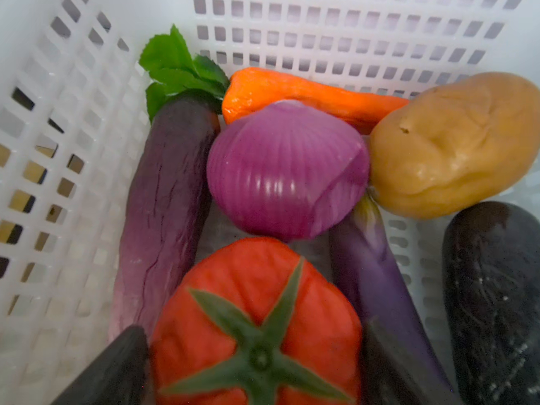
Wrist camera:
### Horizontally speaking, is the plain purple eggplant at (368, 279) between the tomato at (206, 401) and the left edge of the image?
No

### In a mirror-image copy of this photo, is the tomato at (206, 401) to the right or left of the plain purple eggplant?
Right

